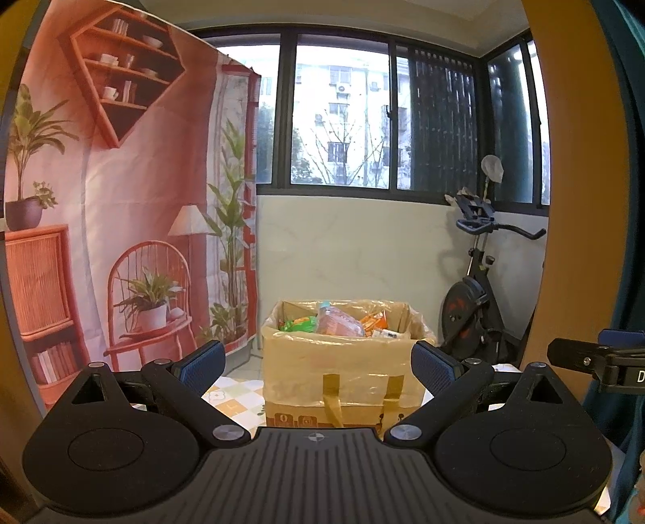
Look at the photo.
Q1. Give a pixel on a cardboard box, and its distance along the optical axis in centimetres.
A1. (343,375), 47.7 centimetres

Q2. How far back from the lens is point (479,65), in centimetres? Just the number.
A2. 172.9

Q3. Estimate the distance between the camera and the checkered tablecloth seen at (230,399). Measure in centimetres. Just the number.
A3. 61.3

